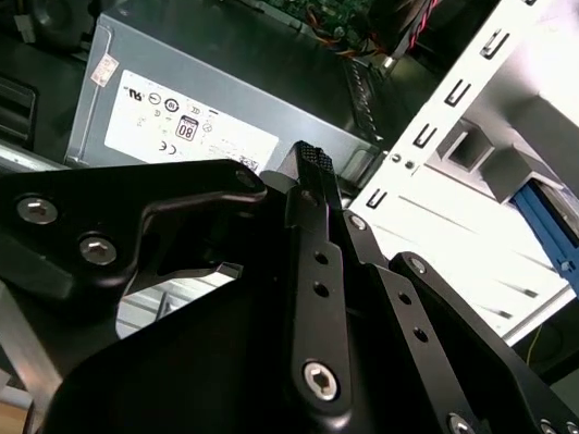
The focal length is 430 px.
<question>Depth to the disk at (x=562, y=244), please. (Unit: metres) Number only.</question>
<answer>0.298</answer>
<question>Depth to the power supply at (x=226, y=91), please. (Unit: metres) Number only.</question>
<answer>0.193</answer>
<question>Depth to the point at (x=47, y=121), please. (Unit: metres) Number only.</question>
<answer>0.249</answer>
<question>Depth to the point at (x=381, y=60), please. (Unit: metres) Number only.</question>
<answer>0.298</answer>
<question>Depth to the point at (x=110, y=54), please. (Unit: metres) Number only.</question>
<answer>0.184</answer>
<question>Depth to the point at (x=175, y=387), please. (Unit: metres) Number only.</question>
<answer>0.063</answer>
